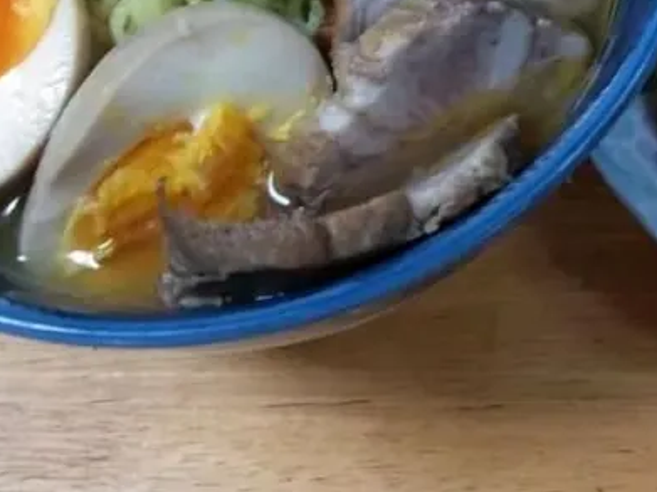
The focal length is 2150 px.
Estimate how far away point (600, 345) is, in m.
0.44
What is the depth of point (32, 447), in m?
0.43
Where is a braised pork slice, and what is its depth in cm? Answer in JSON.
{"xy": [330, 230], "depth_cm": 36.3}
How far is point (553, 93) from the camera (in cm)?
40.1
